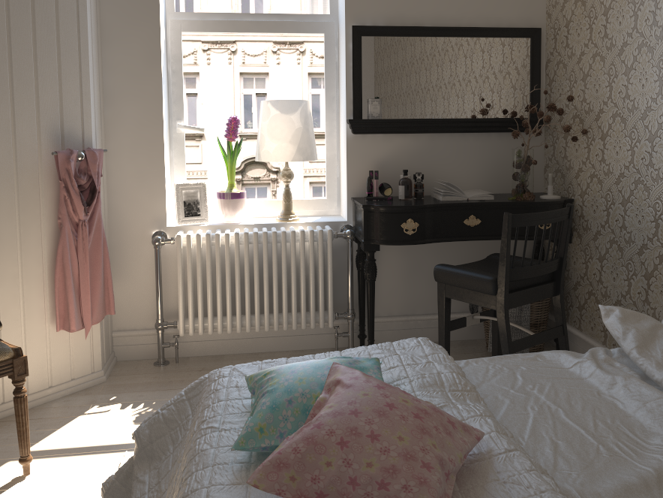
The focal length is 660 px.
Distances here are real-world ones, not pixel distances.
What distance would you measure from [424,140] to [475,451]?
237 centimetres

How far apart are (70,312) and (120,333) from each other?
21.8 inches

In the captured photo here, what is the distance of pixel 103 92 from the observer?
331 centimetres

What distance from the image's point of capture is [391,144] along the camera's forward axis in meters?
3.54

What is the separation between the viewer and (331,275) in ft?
11.4

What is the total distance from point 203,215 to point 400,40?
1412mm

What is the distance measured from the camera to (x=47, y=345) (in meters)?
3.04

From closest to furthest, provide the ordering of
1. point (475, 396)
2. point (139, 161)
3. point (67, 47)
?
1. point (475, 396)
2. point (67, 47)
3. point (139, 161)

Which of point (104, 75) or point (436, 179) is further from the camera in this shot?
point (436, 179)

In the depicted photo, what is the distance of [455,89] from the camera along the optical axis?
3527mm

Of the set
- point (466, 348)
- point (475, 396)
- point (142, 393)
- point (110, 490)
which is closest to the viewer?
point (475, 396)

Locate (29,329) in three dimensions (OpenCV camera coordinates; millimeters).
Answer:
(-1310, 343, 2959)

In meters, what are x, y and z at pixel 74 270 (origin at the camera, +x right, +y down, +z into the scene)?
(-1.15, 0.09, 3.03)

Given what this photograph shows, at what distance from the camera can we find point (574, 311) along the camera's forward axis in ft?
11.3

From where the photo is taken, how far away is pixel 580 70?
10.5ft

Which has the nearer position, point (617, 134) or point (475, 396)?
point (475, 396)

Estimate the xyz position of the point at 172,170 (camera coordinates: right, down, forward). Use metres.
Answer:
(-0.88, -0.44, 3.68)

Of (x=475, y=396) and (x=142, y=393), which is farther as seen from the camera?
(x=142, y=393)

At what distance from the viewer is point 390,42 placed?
3.44 meters

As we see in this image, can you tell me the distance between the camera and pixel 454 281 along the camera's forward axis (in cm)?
287

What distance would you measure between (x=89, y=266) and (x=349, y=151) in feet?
4.65

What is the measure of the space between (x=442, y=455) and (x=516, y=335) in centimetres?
227

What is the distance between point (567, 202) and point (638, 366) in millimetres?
1602
